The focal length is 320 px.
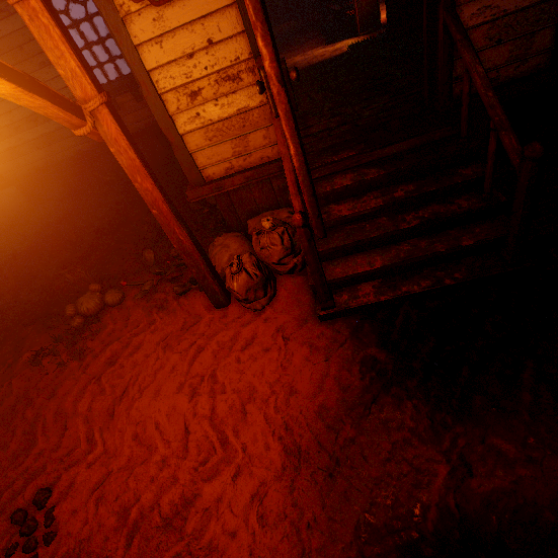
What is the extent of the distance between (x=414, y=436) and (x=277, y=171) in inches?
114

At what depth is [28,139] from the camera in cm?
719

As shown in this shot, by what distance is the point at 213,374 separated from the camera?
3.12 meters

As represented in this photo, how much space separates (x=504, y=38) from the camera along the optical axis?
9.89ft

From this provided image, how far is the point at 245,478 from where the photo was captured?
7.83 feet

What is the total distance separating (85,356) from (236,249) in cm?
221

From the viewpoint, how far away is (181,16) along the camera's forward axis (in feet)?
9.14

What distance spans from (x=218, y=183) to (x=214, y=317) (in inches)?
61.7

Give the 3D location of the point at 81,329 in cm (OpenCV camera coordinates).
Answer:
(-255, 65, 416)

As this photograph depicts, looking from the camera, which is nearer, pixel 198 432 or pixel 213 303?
pixel 198 432

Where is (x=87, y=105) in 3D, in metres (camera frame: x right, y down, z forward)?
(-1.34, -1.22, 2.21)

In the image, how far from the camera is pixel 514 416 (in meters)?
2.16

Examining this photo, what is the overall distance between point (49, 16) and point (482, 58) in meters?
3.65

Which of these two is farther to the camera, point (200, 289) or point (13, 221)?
point (13, 221)

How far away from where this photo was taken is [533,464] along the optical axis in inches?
77.6

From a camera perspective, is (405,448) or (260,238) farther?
(260,238)

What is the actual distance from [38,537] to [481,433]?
11.0 ft

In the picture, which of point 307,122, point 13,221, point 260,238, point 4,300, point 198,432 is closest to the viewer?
point 198,432

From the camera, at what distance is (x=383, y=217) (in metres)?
3.20

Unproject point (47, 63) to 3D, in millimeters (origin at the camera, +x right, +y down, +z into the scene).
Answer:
(-4618, -4301, 6222)

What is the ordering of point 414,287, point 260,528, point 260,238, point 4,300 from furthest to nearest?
point 4,300 > point 260,238 > point 414,287 > point 260,528

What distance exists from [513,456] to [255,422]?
172 centimetres

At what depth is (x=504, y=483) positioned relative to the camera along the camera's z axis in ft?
6.37
